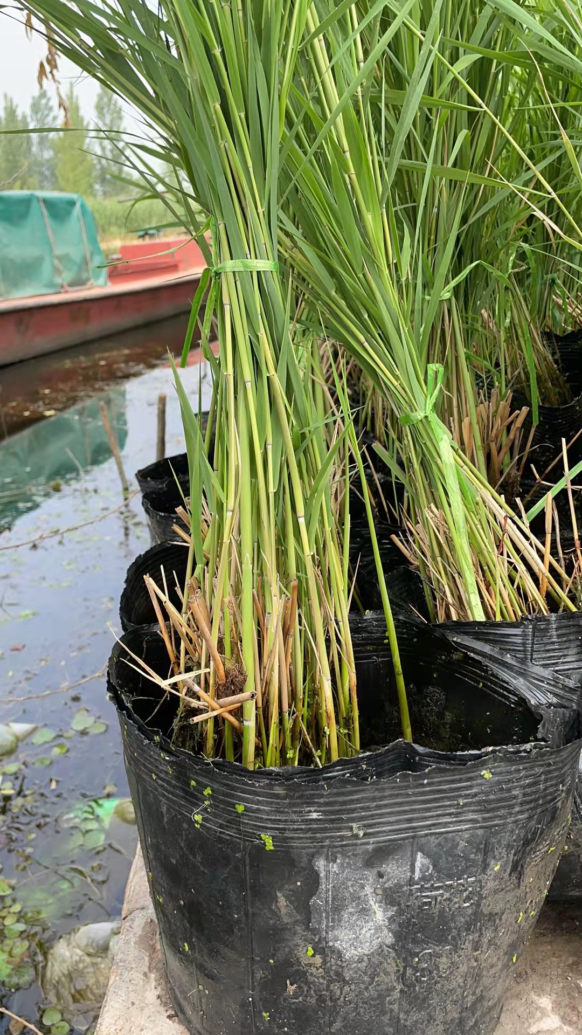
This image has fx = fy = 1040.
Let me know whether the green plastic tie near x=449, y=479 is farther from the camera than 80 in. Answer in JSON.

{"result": false}

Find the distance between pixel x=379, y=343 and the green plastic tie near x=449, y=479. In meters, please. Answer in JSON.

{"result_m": 0.141}

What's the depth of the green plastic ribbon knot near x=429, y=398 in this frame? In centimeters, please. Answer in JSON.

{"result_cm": 94.4}

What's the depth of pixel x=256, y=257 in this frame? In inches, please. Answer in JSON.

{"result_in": 33.1}

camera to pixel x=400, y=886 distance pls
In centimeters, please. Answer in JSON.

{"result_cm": 83.8}

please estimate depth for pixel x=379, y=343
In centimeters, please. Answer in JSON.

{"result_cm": 92.6}

